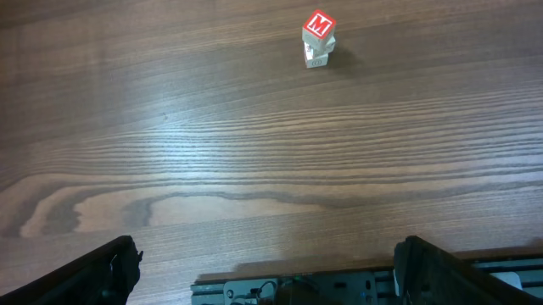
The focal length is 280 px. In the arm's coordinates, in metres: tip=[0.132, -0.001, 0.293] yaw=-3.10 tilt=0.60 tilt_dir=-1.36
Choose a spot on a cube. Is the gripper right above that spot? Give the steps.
Cube: pixel (319, 26)
Where the gripper would land: (295, 205)
Offset right in the picture: about 0.033 m
Offset up in the picture: about 0.217 m
Picture right, in the arm's axes = (cos(yaw), sin(yaw)) = (cos(-3.10), sin(-3.10)) = (-0.999, -0.042)
Picture up, in the arm's axes = (-sin(yaw), cos(yaw)) = (0.042, -0.999)
Move = offset right * picture right + offset up * picture up = 0.033 * (-0.999, -0.042) + 0.217 * (0.042, -0.999) = (-0.024, -0.218) m
Target = tip + move = (0.132, -0.001) + (-0.024, -0.218) = (0.108, -0.219) m
Length of the move = sqrt((-0.024)^2 + (-0.218)^2) = 0.219 m
Lined up (within 0.02 m)? 0.219 >= 0.02, so no
